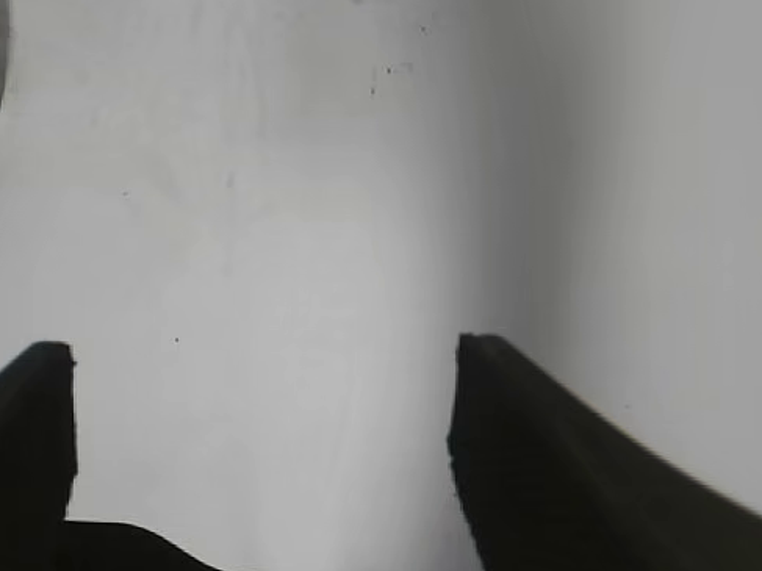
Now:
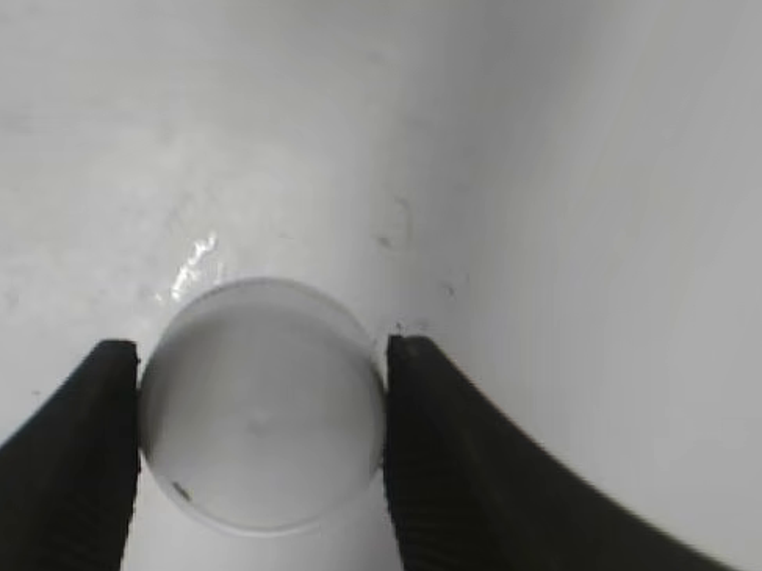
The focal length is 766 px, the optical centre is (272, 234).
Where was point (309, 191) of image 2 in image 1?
out of view
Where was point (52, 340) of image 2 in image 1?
[123, 145]
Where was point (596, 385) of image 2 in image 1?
[564, 76]
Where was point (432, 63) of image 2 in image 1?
out of view
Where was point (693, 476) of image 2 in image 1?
[682, 141]
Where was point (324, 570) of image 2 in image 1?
[379, 308]
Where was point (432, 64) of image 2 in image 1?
out of view
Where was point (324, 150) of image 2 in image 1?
out of view
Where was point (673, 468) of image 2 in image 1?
[660, 138]
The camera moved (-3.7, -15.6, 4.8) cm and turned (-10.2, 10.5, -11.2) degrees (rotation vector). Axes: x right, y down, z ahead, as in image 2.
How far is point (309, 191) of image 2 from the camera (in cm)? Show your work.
Match in image 1: out of view, so can't triangulate
Estimated depth ≈ 25.3 cm
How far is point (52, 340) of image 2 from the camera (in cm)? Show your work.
Match in image 1: (123, 145)
Lens distortion: small
Without the rotation = (123, 145) rotated by (10.2, -10.5, 11.2) degrees = (-2, -51)
Shift in y = -51 - 340 = -391 px
Pixels from centre = -51 - 234 = -285 px
Depth = (focal length * move down - pixels from centre * move ahead) / shift = (766 * (-15.6) - (-285) * 4.8) / (-391) = (-11949.6 - (-1368)) / (-391) = -10581.6 / (-391) = 27.1 cm
